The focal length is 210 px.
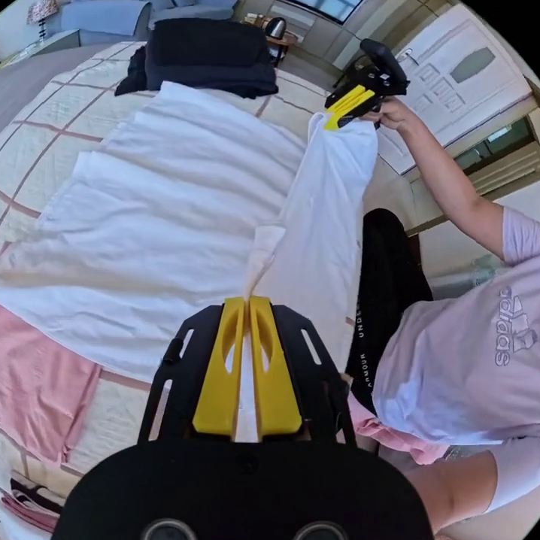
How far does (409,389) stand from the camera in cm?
37.3

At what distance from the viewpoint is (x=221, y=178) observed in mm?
312

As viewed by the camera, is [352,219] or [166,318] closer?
[166,318]

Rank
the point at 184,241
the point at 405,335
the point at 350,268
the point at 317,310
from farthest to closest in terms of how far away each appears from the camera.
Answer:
1. the point at 405,335
2. the point at 350,268
3. the point at 317,310
4. the point at 184,241

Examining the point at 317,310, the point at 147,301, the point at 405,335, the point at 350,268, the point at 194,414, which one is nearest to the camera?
the point at 194,414

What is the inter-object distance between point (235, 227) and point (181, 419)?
26.4 centimetres

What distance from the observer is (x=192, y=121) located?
334mm

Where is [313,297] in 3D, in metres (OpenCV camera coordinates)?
(0.067, 0.040, 0.316)

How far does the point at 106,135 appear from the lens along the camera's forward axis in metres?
0.251

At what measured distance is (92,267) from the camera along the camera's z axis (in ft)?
0.628

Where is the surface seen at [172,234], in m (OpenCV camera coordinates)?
(-0.122, -0.049, 0.250)

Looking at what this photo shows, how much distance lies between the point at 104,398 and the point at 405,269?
0.732m

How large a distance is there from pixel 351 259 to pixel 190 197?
297 millimetres

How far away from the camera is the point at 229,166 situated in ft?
1.076

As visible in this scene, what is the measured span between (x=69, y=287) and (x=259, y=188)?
0.303 meters

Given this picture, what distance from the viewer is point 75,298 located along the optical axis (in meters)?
0.161

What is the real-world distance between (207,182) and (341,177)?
29.9 cm

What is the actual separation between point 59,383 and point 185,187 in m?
0.297

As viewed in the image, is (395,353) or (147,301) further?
(395,353)

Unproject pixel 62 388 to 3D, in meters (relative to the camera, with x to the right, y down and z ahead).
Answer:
(-0.208, 0.113, 0.121)

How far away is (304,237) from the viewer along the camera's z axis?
337 mm

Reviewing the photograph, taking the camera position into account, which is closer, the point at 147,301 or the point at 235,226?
the point at 147,301

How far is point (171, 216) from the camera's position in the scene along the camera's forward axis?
0.257m
